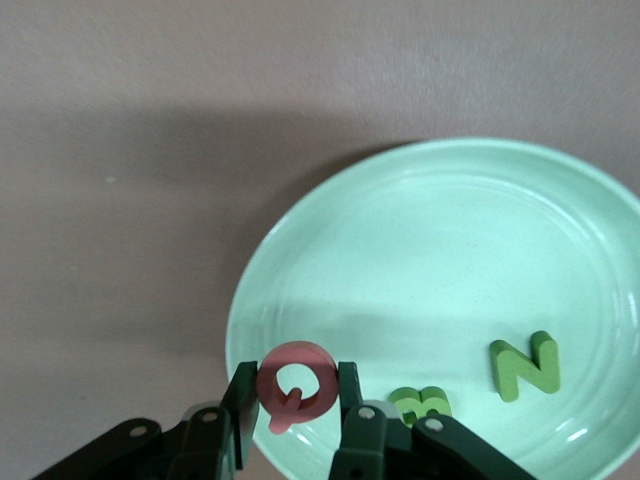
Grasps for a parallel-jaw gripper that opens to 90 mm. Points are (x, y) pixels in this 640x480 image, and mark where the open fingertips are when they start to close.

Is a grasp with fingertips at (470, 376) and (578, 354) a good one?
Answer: Yes

